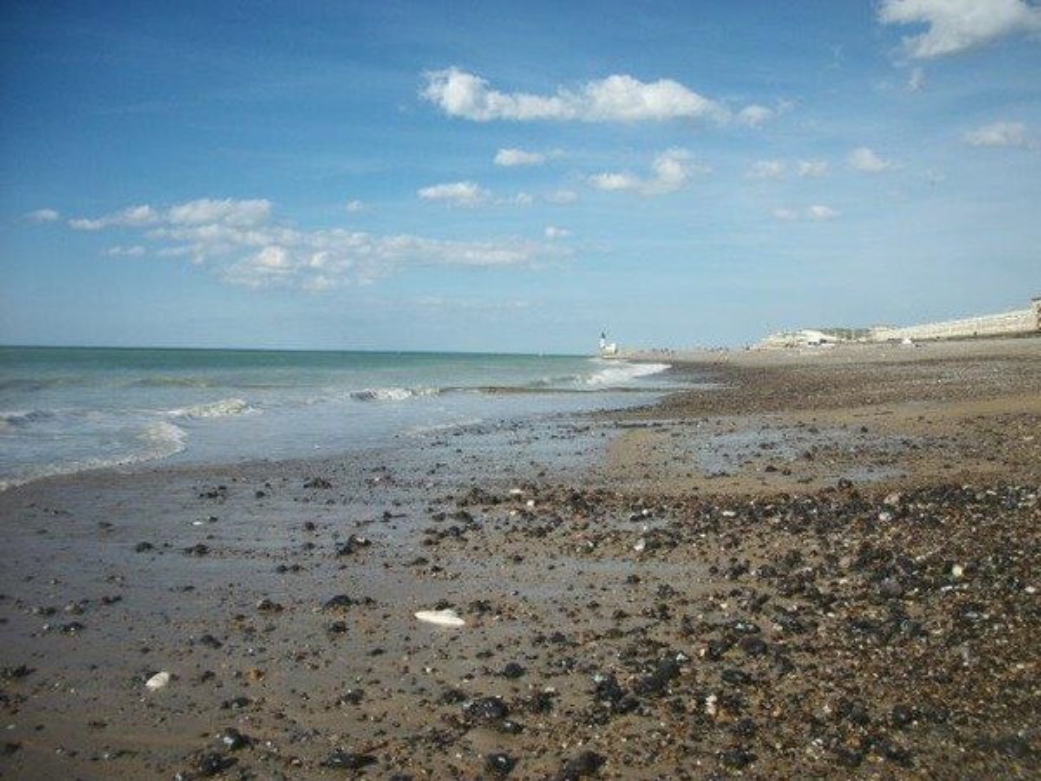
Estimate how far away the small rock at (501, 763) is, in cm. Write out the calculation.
Endpoints: (485, 764), (516, 764)
True size ≈ 19.2 cm
Apparent size = 516 - 485 = 31 px
Focal length ≈ 760 px
Depth = focal length * true size / apparent size = 760 * 19.2 / 31 = 470.7 cm
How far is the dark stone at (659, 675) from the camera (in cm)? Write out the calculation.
Endpoints: (638, 694), (676, 658)
True size ≈ 38.5 cm
Apparent size = sqrt((676 - 638)^2 + (694 - 658)^2) = 52 px
Depth = focal length * true size / apparent size = 760 * 38.5 / 52 = 562.7 cm
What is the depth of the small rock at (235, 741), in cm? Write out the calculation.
Endpoints: (220, 739), (251, 739)
True size ≈ 20.0 cm
Apparent size = 251 - 220 = 31 px
Depth = focal length * true size / apparent size = 760 * 20.0 / 31 = 490.3 cm
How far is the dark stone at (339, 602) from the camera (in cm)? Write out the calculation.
Endpoints: (323, 603), (355, 602)
True size ≈ 32.3 cm
Apparent size = sqrt((355 - 323)^2 + (603 - 602)^2) = 32 px
Depth = focal length * true size / apparent size = 760 * 32.3 / 32 = 767.1 cm
